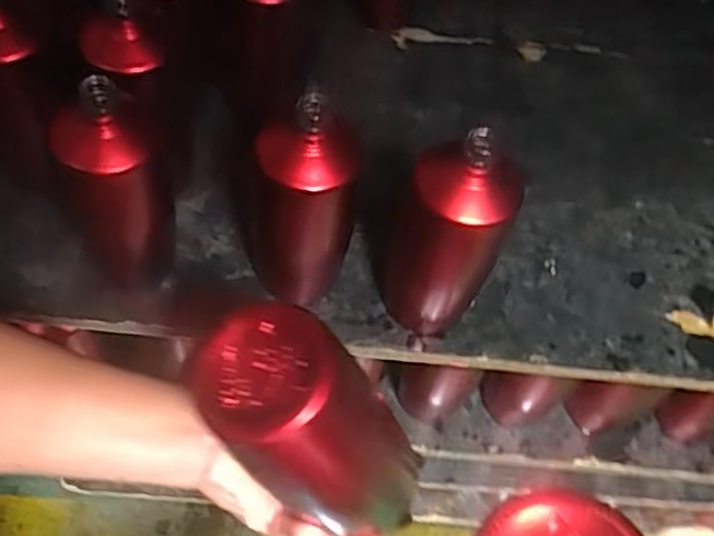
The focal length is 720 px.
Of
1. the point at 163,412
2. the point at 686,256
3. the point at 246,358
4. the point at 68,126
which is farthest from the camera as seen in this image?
the point at 686,256

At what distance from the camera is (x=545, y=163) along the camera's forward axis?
79.3 centimetres

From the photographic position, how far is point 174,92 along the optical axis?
2.409ft

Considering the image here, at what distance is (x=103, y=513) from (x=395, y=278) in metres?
0.880

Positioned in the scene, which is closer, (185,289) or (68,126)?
(68,126)

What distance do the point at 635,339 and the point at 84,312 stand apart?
490 millimetres

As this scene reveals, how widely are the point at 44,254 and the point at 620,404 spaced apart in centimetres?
59.9

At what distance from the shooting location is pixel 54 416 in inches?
15.96

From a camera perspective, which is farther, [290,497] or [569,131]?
[569,131]

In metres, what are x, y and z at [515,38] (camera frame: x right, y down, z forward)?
(0.185, -0.269, 0.855)

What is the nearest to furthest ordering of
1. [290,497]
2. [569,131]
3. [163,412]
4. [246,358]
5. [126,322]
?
[246,358] < [290,497] < [163,412] < [126,322] < [569,131]

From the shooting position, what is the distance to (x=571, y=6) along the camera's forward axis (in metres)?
0.920

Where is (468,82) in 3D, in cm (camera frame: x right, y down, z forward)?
(12.4, -20.7, 81.3)

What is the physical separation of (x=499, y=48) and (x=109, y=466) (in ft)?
2.114

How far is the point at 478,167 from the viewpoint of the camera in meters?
0.498

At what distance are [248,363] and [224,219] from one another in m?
0.357

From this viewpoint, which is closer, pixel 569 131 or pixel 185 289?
pixel 185 289

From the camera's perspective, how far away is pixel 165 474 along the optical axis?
0.440 metres

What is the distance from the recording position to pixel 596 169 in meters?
0.797

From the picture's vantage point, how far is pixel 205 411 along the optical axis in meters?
0.333

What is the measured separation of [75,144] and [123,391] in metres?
0.176

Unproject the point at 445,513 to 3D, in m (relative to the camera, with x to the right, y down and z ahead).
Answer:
(0.150, 0.417, 1.232)

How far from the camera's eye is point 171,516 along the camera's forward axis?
4.106 feet
